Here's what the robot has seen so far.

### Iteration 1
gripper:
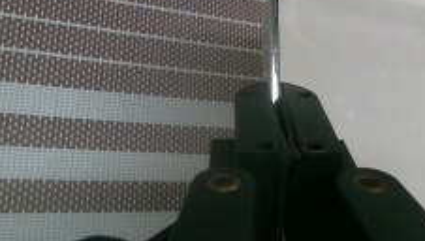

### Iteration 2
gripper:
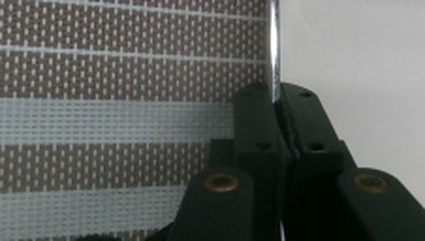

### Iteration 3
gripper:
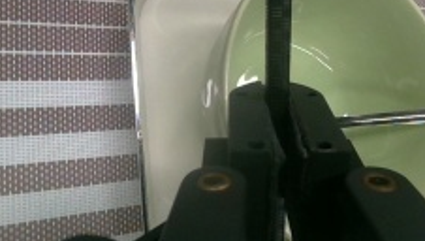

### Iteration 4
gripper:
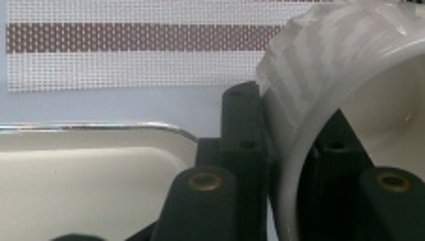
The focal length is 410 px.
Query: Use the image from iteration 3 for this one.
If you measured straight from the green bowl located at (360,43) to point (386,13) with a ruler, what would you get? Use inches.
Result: 0.8 in
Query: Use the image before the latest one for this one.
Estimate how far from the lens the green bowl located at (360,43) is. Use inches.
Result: 7.9 in
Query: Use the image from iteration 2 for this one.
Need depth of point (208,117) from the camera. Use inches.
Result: 4.6 in
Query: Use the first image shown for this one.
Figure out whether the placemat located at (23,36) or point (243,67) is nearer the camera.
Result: the placemat located at (23,36)
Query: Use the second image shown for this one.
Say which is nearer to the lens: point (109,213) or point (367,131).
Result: point (109,213)
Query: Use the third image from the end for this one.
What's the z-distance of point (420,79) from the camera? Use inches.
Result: 5.4 in
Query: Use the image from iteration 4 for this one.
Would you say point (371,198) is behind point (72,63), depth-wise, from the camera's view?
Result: nope
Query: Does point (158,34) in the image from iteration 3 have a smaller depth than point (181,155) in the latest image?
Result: nope
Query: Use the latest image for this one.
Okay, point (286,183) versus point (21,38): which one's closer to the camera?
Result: point (286,183)
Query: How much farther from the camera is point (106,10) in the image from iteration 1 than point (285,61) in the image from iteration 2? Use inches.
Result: 1.7 in
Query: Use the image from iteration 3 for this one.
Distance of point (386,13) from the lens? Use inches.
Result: 7.3 in
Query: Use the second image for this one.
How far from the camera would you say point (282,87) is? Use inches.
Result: 3.8 in
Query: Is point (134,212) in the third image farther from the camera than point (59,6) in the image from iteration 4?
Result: yep
